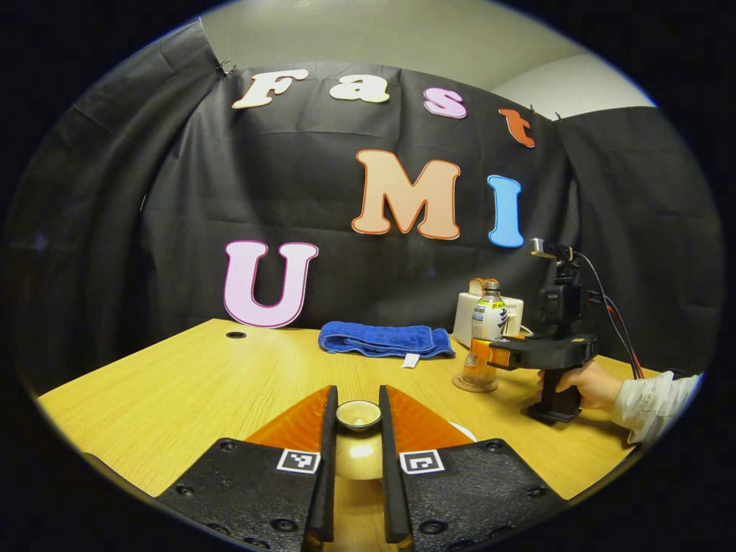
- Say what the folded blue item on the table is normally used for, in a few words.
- drying or wiping things
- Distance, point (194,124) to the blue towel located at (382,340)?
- roughly 105.1 centimetres
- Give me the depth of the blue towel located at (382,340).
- roughly 57.4 centimetres
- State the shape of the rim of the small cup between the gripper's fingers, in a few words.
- round, like a circle
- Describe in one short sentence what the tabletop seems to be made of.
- The tabletop seems to be made of light-colored wood.
